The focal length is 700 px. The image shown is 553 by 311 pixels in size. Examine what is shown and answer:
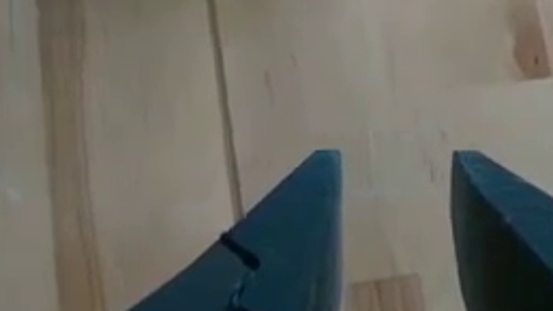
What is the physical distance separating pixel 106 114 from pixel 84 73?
12mm

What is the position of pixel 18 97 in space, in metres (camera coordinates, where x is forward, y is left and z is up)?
(0.181, 0.064, 0.015)

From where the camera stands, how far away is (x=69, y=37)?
182mm

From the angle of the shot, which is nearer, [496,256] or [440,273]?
[496,256]

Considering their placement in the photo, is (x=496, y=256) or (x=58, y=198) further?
(x=58, y=198)

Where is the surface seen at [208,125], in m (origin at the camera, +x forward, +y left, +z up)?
(0.180, 0.017, 0.008)

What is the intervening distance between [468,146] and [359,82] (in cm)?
3.3

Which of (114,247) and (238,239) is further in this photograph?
(114,247)

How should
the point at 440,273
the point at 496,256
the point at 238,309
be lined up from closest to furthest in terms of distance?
1. the point at 238,309
2. the point at 496,256
3. the point at 440,273

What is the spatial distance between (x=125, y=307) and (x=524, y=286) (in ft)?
0.39

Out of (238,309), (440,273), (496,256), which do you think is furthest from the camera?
(440,273)

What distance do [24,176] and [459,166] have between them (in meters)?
0.12

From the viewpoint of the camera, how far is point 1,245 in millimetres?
179

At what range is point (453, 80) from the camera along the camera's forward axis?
0.18 meters

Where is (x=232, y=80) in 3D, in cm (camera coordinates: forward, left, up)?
(18.1, 1.1, 2.0)

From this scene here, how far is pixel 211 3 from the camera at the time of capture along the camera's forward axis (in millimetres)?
182

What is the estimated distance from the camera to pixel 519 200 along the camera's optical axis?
3.38 inches

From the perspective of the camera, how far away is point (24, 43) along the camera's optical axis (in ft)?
0.60

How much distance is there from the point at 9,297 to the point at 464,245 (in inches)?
4.76

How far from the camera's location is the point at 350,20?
0.18 meters

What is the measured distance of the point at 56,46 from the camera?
182mm

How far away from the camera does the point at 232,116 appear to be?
180mm

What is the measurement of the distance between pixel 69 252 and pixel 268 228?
11.2 cm
